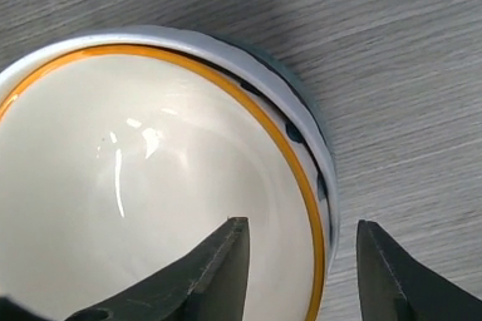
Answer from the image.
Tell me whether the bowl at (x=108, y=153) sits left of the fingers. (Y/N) Y
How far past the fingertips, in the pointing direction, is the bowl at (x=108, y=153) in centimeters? 2.6
